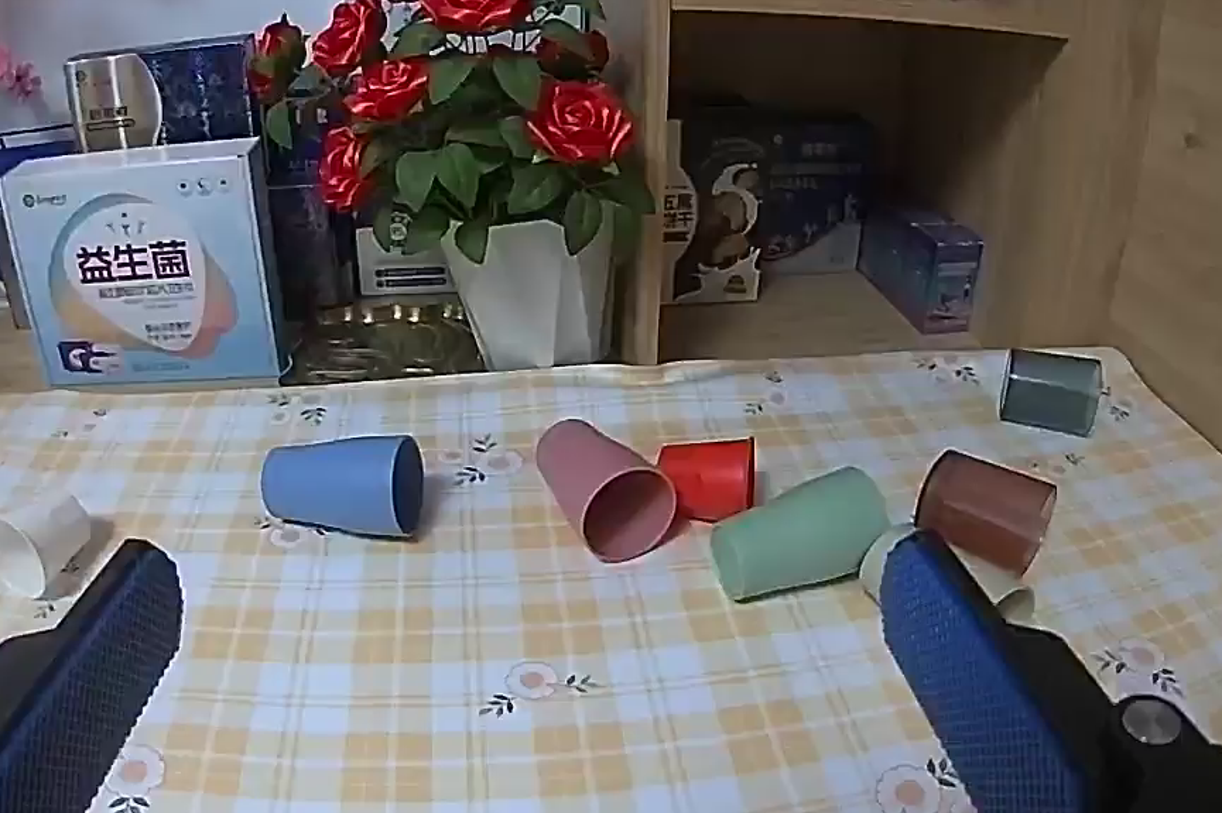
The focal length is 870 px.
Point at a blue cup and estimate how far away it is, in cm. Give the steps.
Pixel: (355, 484)
Edges: (260, 486), (423, 486)
Span in the image = 423 − 260 = 163 px
True span ≈ 11.7 cm
Depth = focal length × true span / span in the image = 870 × 11.7 / 163 = 62.4 cm
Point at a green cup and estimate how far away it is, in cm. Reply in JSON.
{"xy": [810, 535], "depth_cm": 51.6}
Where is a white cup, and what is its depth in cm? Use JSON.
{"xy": [33, 541], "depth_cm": 50.4}
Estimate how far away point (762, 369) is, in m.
0.800
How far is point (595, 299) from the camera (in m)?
0.794
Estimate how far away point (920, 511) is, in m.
0.564
